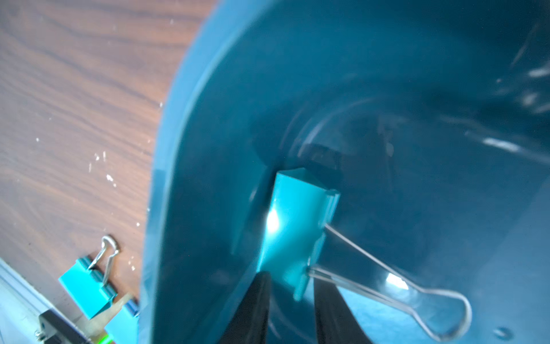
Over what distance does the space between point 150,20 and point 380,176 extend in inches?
5.81

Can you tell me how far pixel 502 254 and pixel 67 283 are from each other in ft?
1.108

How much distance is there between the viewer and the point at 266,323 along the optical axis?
73mm

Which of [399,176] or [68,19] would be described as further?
[68,19]

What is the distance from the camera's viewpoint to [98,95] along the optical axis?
5.35 inches

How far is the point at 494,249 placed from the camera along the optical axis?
79 millimetres

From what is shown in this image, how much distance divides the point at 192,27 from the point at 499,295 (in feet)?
0.612

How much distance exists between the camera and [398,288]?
0.310ft

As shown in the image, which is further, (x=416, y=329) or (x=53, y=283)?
(x=53, y=283)

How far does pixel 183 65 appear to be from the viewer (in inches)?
4.30

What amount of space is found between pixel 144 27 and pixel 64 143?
0.123m

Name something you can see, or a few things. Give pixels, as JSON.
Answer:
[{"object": "box wall", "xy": [184, 149]}]

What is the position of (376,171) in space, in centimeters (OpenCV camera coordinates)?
(4.4, -0.1, 8.7)

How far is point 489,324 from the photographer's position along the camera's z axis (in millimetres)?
85

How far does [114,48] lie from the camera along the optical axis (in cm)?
12.3

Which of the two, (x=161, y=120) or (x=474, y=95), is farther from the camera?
(x=161, y=120)

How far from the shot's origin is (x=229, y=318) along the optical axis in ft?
0.295

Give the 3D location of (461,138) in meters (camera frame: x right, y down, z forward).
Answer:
(0.071, -0.013, 0.075)
